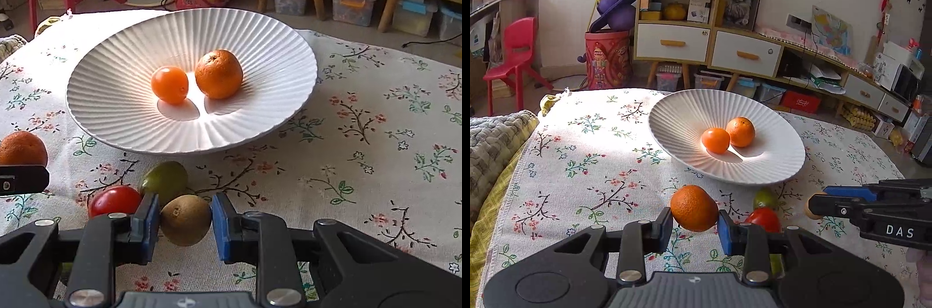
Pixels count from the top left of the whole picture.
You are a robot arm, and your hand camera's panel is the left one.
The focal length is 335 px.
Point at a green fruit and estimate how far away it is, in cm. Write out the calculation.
Pixel: (165, 178)
Endpoints: (146, 192), (185, 169)
Apparent size = √((185 − 146)² + (192 − 169)²) = 45 px
Actual size ≈ 3.0 cm
Distance from the camera = focal length × actual size / apparent size = 335 × 3.0 / 45 = 22.3 cm
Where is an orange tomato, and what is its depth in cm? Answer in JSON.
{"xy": [169, 85], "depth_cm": 27.9}
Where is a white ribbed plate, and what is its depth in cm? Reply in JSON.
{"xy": [107, 83], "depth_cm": 29.4}
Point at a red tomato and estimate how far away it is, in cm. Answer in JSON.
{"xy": [114, 201], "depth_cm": 19.1}
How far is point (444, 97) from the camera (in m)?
0.259
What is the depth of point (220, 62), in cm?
26.9
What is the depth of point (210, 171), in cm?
23.7
